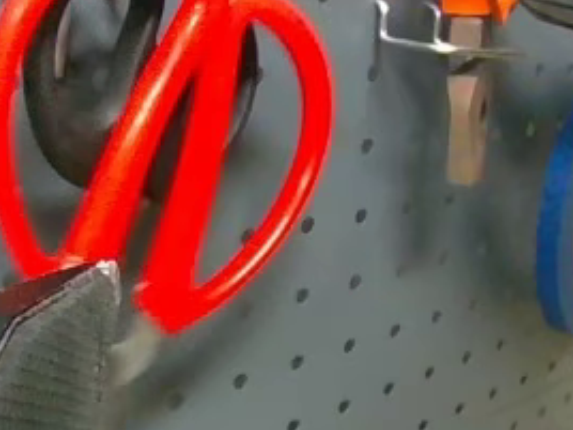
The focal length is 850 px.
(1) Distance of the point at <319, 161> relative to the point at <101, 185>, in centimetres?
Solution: 5.9
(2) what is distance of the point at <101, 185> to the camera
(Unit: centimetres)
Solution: 18.0
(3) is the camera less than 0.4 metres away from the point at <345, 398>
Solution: Yes
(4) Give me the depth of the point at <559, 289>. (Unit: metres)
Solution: 0.330
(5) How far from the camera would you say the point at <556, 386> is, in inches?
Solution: 16.2
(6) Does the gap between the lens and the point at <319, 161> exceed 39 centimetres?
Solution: No
